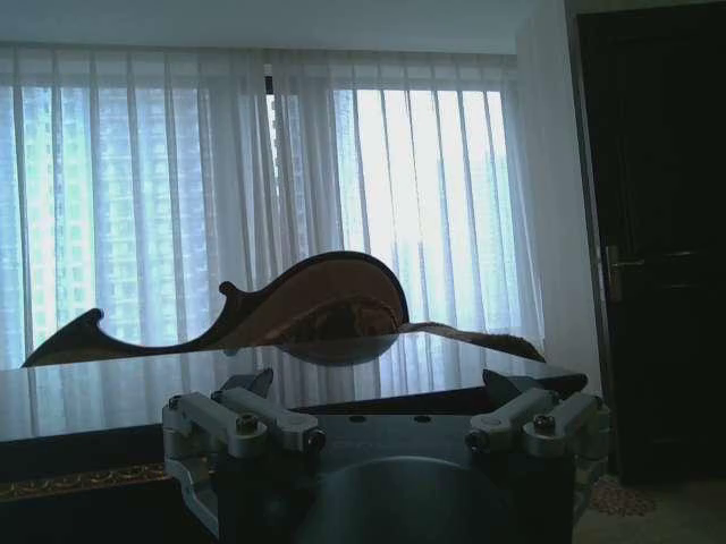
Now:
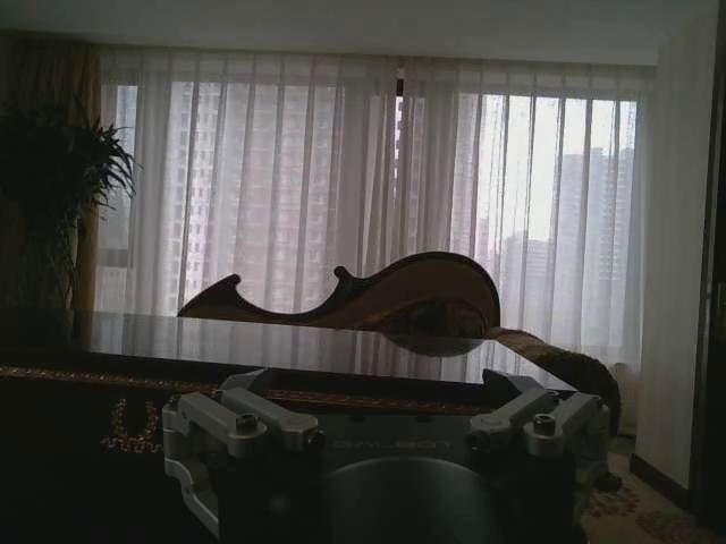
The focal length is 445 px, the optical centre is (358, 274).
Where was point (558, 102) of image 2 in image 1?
[430, 94]
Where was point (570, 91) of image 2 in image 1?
[439, 82]
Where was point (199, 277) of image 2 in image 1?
[48, 315]
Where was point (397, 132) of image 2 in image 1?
[273, 131]
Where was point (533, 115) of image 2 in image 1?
[409, 107]
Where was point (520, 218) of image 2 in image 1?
[410, 209]
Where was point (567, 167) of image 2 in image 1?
[448, 155]
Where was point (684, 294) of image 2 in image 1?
[575, 262]
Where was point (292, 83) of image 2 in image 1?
[143, 84]
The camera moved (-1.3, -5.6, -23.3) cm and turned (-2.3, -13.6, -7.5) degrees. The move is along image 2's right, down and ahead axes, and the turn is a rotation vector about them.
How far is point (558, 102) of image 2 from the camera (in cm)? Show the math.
In image 1: (430, 94)
Lens distortion: small
Without the rotation = (430, 94) rotated by (2.3, 13.6, 7.5) degrees = (574, 77)
Shift in y = 77 - 102 = -25 px
Pixels from centre = 77 - 274 = -197 px
Depth = (focal length * move down - pixels from centre * move ahead) / shift = (445 * (-5.6) - (-197) * (-23.3)) / (-25) = (-2492 - 4590.1) / (-25) = -7082.1 / (-25) = 283.3 cm
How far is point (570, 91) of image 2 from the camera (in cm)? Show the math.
In image 1: (439, 82)
Lens distortion: small
Without the rotation = (439, 82) rotated by (2.3, 13.6, 7.5) degrees = (587, 64)
Shift in y = 64 - 91 = -27 px
Pixels from centre = 64 - 274 = -210 px
Depth = (focal length * move down - pixels from centre * move ahead) / shift = (445 * (-5.6) - (-210) * (-23.3)) / (-27) = (-2492 - 4893) / (-27) = -7385 / (-27) = 273.5 cm
